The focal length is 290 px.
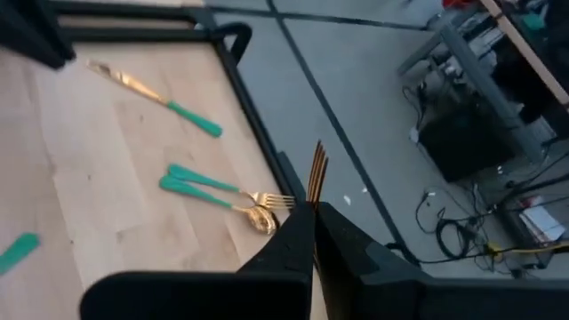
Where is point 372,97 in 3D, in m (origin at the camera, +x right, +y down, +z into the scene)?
(0.702, -0.509, 2.280)

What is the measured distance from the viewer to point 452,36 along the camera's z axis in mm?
2125

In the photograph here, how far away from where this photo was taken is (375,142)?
6.726 feet

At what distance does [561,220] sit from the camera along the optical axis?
7.677 feet

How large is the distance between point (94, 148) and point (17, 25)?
22.3cm

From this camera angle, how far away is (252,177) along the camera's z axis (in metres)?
0.495

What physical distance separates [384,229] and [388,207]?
0.547 ft

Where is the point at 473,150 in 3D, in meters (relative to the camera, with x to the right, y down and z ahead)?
(1.361, -0.078, 2.056)

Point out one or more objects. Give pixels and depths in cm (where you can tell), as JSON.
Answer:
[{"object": "gold tines", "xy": [317, 172]}, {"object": "spoon", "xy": [260, 219], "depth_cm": 46.6}, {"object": "knife", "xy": [152, 92], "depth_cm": 47.6}]

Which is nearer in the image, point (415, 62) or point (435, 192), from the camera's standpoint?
point (435, 192)

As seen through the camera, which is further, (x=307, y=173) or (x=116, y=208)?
(x=307, y=173)

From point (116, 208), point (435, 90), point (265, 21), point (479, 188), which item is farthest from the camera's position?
point (435, 90)

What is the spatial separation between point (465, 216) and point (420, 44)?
197.7cm

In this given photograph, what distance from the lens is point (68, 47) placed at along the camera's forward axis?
0.803 feet

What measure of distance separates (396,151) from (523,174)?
4.001 ft

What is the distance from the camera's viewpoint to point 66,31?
17.14 inches

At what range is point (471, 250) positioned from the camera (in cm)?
199.9

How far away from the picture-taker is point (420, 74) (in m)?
2.759
